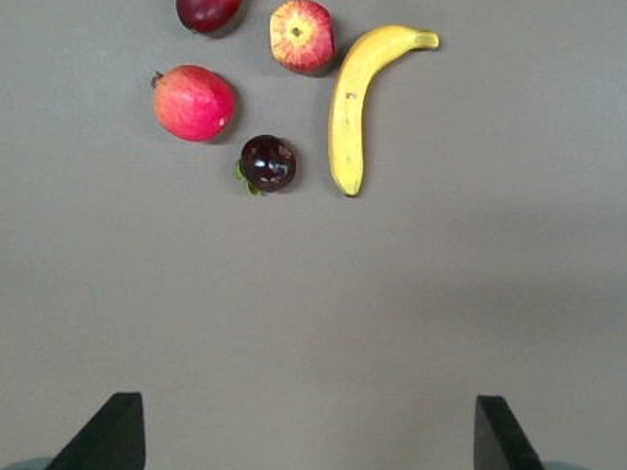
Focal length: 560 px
**Could you tell me how far apart the surface at 380,345 and the surface at 311,438 really are?
Options: 14 centimetres | 31 centimetres | 7 centimetres | 65 centimetres**
14 centimetres

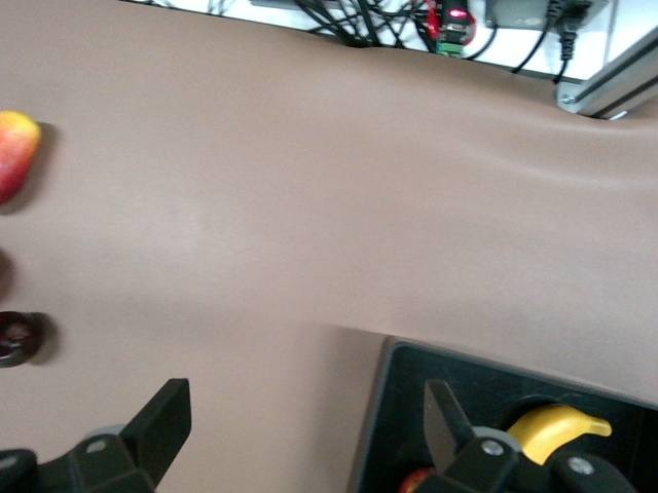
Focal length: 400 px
**Could you tell me how far apart the surface at 273,312 and the surface at 444,297 really are?
Options: 41 centimetres | 20 centimetres**
20 centimetres

